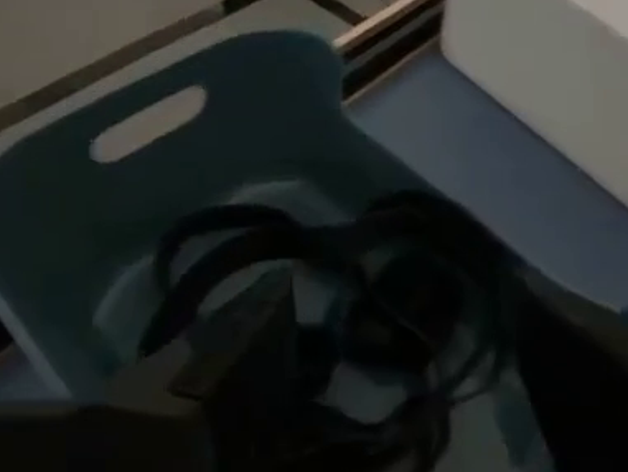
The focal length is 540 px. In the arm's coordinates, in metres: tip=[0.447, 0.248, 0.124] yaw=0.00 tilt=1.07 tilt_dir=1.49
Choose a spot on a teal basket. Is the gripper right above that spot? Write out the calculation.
Teal basket: at (45, 218)
Going straight down, the gripper lands at: (351, 443)
Error right in the image ≈ -0.107 m
Error up in the image ≈ 0.054 m
Image right, in the arm's axes = (cos(yaw), sin(yaw)) = (cos(0.00), sin(0.00)) = (1.000, 0.000)
Image up, in the arm's axes = (-sin(yaw), cos(yaw)) = (0.000, 1.000)
Move = error right · image right + error up · image up = -0.107 · (1.000, 0.000) + 0.054 · (0.000, 1.000) = (-0.107, 0.054) m
Target = tip + move = (0.447, 0.248) + (-0.107, 0.054) = (0.340, 0.302) m
Distance to move = √((-0.107)² + 0.054²) = 0.120 m
Lined up (within 0.02 m)? 0.120 ≥ 0.02, so no
